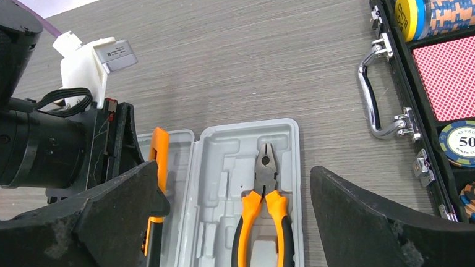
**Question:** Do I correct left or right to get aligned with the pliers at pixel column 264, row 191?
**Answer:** right

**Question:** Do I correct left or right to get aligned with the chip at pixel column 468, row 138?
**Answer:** right

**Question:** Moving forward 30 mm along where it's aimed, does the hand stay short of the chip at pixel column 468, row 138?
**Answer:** Yes

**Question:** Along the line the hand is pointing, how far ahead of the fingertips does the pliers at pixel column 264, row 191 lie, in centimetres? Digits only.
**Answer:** 5.7

